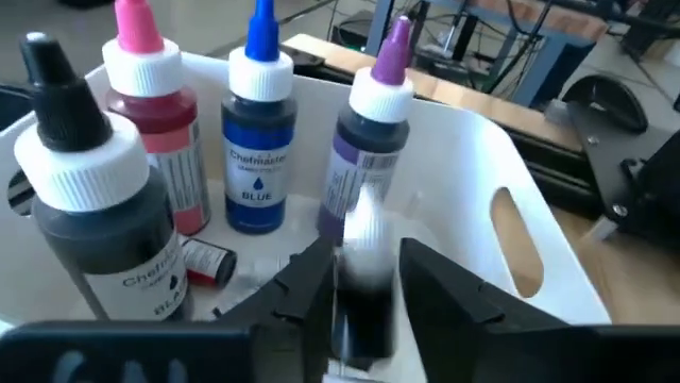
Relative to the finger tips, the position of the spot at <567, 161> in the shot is higher.
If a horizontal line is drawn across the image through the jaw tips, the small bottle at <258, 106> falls above it.
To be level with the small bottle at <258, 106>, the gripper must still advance 0.048 meters.
